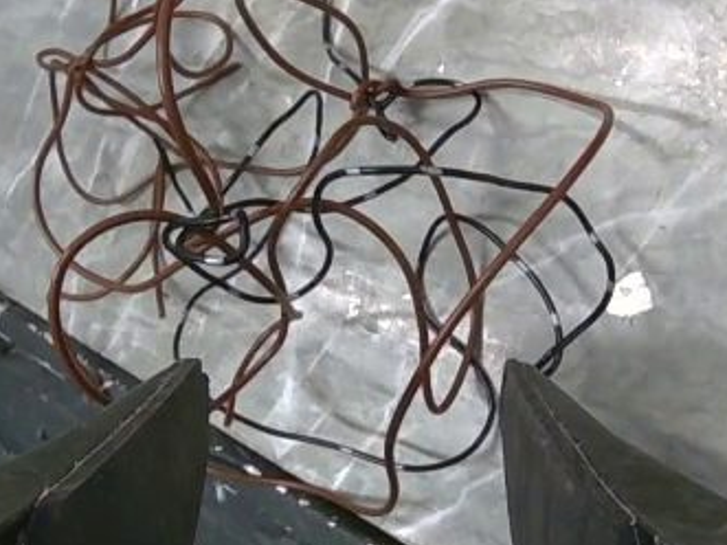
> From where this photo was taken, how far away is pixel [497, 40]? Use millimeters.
194 mm
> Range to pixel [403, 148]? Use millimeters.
206 mm
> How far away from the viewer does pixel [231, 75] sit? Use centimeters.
23.9 cm
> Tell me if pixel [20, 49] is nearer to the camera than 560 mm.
Yes
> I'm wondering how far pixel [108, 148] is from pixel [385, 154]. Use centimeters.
10.2 cm
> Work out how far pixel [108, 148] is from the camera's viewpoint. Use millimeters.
266 mm
